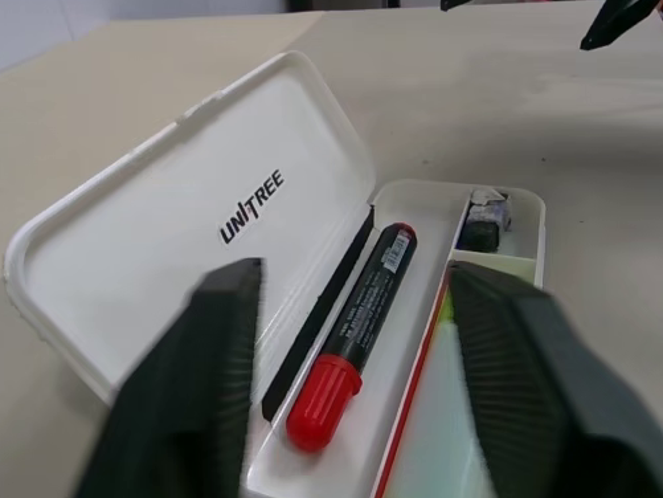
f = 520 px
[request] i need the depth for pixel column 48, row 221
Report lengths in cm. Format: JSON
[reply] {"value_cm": 14.8}
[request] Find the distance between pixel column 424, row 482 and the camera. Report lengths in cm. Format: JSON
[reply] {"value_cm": 16.9}
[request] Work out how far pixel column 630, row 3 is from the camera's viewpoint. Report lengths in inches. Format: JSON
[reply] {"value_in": 9.3}
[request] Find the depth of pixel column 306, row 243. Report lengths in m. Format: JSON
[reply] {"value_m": 0.247}
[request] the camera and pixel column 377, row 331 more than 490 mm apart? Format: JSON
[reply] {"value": false}
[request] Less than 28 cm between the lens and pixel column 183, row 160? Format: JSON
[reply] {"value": true}
